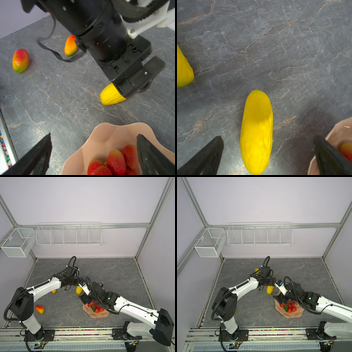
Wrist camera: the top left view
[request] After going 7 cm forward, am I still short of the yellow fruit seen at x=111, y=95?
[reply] yes
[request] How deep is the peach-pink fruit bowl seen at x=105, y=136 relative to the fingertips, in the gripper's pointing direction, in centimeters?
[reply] The peach-pink fruit bowl seen at x=105, y=136: 8.8 cm.
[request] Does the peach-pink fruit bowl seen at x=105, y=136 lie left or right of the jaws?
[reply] The peach-pink fruit bowl seen at x=105, y=136? right.
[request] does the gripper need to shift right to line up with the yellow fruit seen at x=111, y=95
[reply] yes
